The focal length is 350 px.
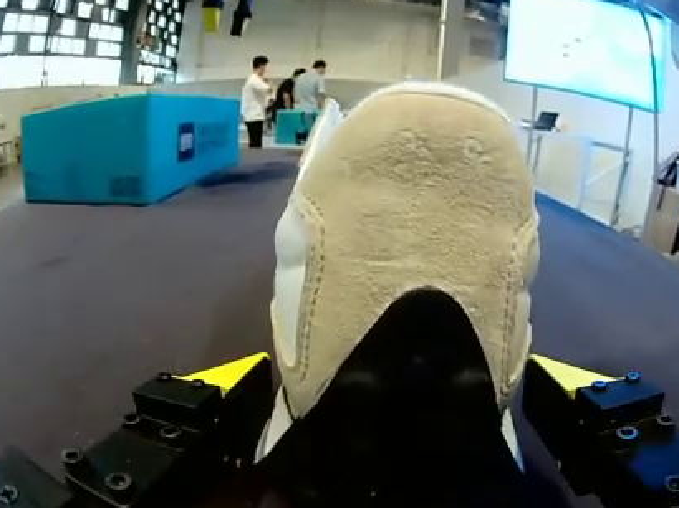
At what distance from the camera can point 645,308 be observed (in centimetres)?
19.6

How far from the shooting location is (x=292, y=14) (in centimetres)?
565.3

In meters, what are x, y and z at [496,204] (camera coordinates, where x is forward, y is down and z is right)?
(0.064, -0.010, 0.031)

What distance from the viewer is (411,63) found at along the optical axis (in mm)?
6027

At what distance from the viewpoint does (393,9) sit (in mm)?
5654

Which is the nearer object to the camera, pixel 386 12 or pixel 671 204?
pixel 671 204

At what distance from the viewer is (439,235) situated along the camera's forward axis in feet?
0.211

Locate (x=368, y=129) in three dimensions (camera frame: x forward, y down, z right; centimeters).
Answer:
(6.6, -2.4, 0.5)

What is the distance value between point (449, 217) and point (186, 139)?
1.644 feet

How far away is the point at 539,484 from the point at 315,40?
7.202m

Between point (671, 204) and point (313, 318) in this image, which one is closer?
point (313, 318)

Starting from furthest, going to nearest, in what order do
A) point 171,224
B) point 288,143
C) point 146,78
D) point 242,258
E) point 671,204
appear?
point 146,78, point 671,204, point 288,143, point 171,224, point 242,258

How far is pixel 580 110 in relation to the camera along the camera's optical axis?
2743mm

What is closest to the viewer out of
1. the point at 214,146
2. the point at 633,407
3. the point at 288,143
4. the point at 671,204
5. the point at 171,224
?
the point at 633,407

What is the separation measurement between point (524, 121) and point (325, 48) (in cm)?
439.3

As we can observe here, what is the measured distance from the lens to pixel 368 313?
66 millimetres

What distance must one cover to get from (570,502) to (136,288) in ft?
0.869

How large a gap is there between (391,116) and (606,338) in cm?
20.6

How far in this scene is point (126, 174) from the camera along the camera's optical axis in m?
0.380

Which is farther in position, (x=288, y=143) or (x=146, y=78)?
(x=146, y=78)

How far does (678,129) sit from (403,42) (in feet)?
17.930

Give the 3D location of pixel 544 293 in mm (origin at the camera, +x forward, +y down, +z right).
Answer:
(229, 32, 151)

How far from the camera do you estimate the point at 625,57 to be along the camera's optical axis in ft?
4.018
